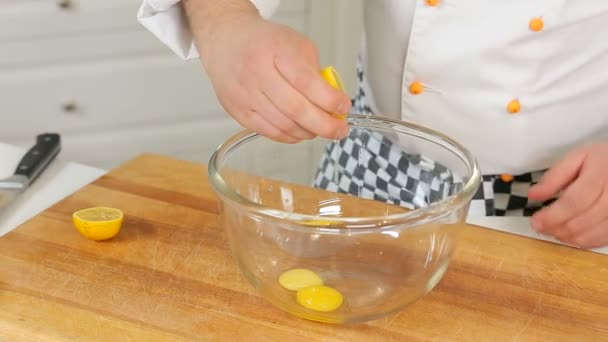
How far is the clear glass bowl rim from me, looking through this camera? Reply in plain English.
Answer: Maybe 97.7 centimetres.
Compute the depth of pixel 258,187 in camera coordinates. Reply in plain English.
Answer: Depth: 119.4 centimetres.
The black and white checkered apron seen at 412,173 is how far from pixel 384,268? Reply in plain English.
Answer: I'd say 21.9 centimetres.
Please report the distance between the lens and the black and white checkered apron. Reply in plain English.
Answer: 128.6 centimetres or so.
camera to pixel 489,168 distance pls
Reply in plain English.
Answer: Approximately 133.7 centimetres.
